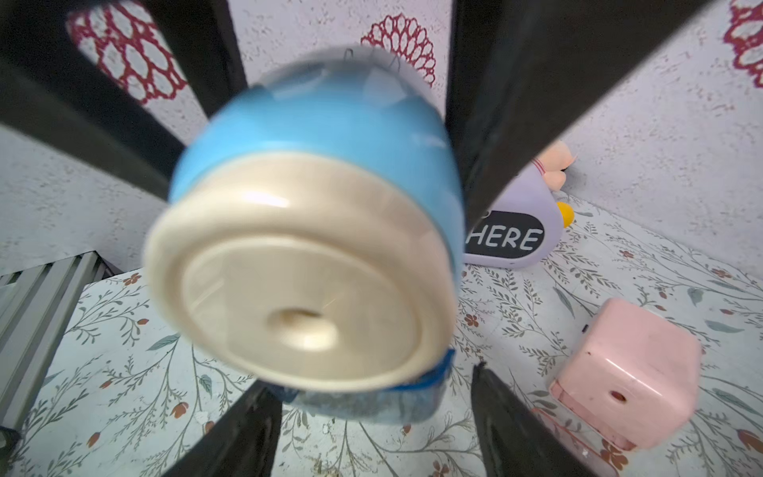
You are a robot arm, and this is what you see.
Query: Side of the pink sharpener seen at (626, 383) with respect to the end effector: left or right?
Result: right
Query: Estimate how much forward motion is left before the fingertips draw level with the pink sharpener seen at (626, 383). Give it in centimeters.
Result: 4.2 centimeters
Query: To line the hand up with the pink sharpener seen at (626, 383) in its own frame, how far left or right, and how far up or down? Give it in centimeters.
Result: right by 14.5 centimeters; down by 5.6 centimeters
